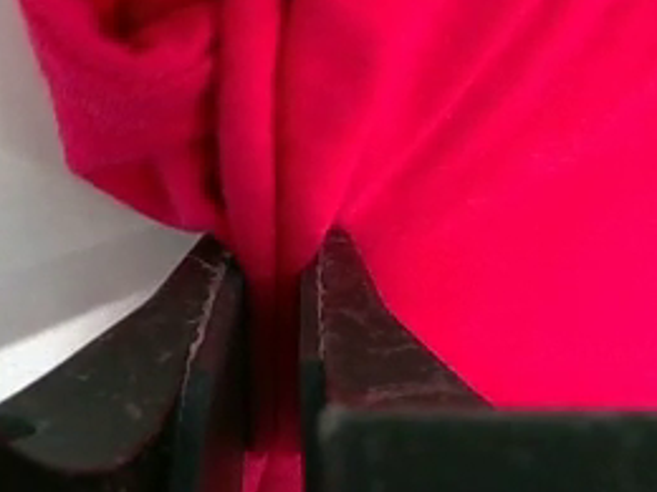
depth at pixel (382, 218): 142 mm
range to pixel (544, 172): 152 mm
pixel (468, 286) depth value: 157 mm
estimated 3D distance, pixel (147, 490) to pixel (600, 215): 122 mm
